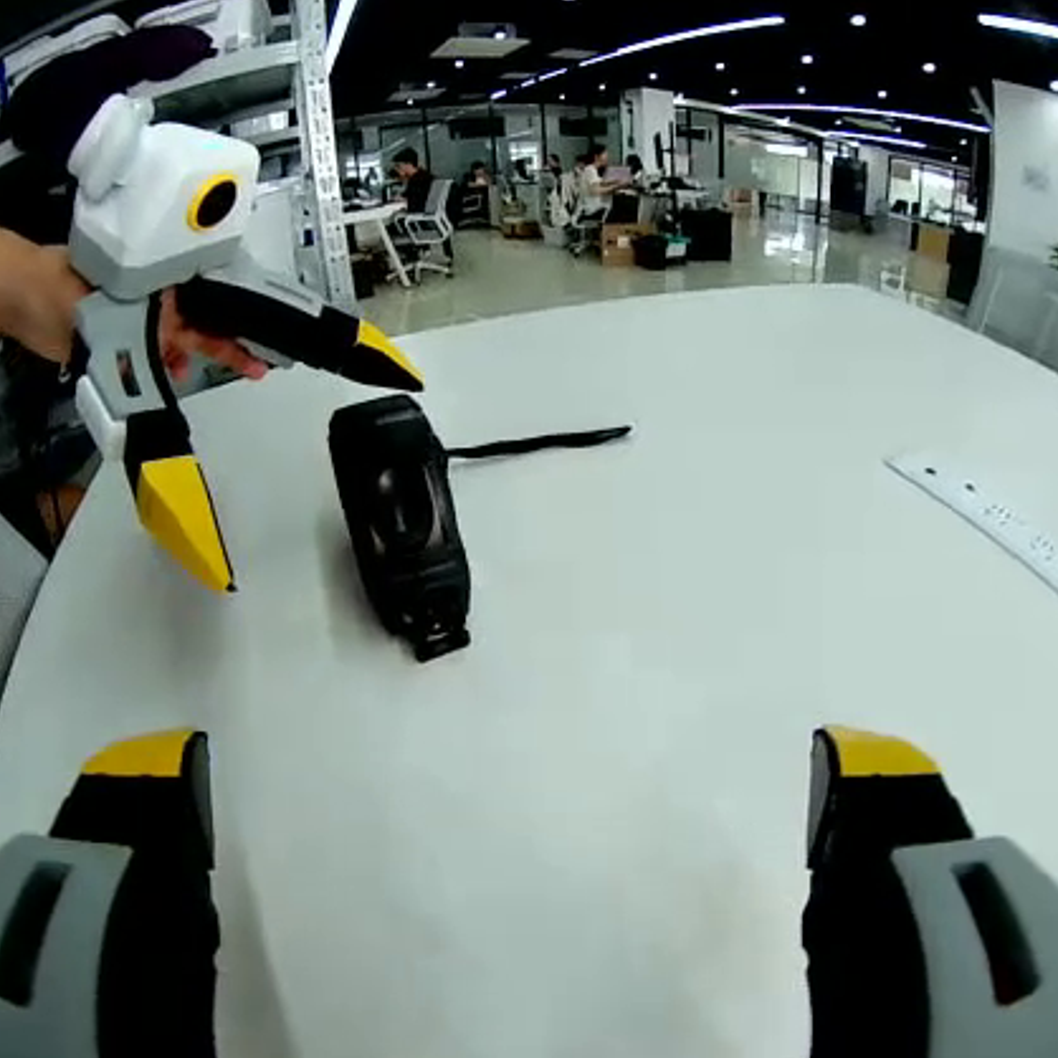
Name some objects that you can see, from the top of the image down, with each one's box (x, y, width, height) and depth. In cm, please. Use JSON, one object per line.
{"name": "white office chair", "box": [392, 180, 61, 101], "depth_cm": 424.4}
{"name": "white office chair", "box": [567, 205, 43, 51], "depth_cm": 491.6}
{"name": "cardboard box", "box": [600, 223, 53, 43], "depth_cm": 452.8}

